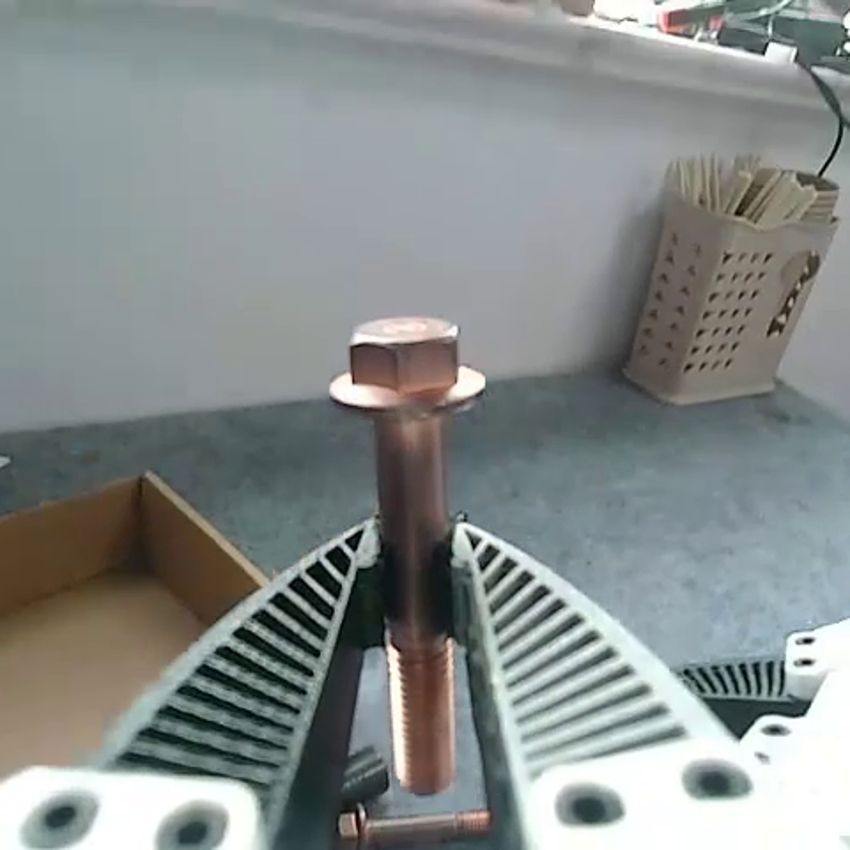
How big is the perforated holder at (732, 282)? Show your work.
True span ≈ 16.2 cm
Opposite edges: (705, 401), (748, 222)
Span in the image = √((748 − 705)² + (401 − 222)²) = 184 px
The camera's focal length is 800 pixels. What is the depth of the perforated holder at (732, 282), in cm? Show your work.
Depth = focal length × true span / span in the image = 800 × 16.2 / 184 = 70.4 cm
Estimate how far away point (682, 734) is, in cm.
8.3
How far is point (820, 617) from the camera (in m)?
0.47
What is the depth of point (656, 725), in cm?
8.4
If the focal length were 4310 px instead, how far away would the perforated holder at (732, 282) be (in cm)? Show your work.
Depth = focal length × true span / span in the image = 4310 × 16.2 / 184 = 379.5 cm
